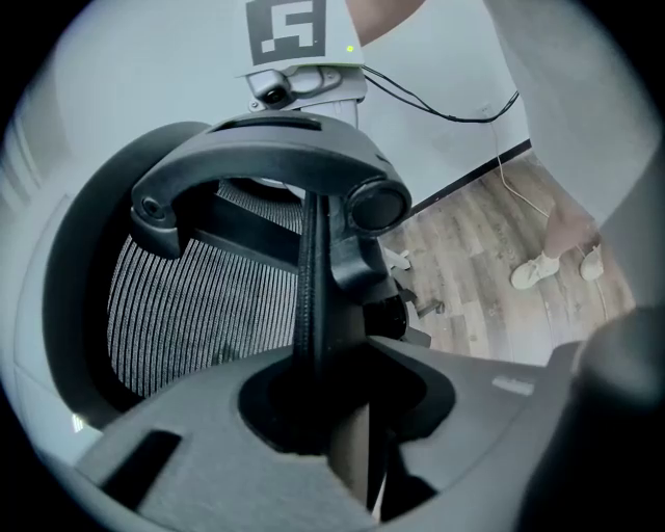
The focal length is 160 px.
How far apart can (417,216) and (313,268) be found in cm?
127.0

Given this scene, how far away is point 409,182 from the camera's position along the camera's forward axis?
89.8 centimetres

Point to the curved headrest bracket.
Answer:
[259,157]

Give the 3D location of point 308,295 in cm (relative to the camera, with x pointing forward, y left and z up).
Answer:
(7.9, 1.3, -1.6)

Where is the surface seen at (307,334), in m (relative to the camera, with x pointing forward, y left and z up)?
(0.075, 0.014, -0.035)

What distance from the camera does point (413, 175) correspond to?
846 mm

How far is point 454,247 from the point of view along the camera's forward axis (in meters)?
0.840

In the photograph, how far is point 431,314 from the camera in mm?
853

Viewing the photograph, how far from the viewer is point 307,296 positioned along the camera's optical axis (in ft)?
0.258

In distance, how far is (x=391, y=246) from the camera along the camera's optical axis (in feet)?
4.078

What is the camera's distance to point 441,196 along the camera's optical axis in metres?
0.953

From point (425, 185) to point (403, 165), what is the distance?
22.8 centimetres

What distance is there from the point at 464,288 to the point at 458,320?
187mm

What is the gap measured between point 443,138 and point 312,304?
3.463 ft

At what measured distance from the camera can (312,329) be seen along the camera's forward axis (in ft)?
0.246
